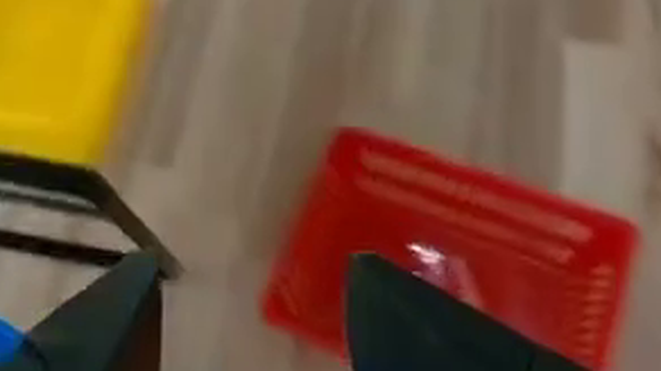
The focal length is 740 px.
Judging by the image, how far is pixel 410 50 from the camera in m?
0.484

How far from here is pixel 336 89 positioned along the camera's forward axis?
1.548 ft

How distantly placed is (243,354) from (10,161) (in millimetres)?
193

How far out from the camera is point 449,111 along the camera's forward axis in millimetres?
467

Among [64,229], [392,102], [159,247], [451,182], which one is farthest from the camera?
[392,102]

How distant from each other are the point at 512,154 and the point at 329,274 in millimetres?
132

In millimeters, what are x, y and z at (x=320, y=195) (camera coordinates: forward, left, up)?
(402, 7, -5)

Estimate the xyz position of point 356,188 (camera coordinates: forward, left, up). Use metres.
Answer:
(0.435, -0.013, -0.002)

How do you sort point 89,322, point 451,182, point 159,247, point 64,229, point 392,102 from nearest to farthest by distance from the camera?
point 89,322
point 159,247
point 451,182
point 64,229
point 392,102

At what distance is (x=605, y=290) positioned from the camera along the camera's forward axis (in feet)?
1.279

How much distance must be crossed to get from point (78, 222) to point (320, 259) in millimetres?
146

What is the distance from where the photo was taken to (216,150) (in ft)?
1.480

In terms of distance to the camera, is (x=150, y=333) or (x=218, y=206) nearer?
(x=150, y=333)

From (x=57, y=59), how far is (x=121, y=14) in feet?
0.171

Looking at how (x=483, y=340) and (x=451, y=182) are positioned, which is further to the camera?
(x=451, y=182)

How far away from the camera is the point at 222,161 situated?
0.449 m

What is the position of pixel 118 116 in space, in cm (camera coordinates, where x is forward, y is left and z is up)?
(28.9, 8.6, 2.8)

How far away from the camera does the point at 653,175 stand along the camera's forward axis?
1.491 feet

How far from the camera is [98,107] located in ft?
0.832

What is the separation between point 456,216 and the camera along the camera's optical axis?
42.6 centimetres

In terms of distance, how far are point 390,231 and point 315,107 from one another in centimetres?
9.3

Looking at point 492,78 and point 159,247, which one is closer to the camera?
point 159,247

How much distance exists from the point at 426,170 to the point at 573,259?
93mm
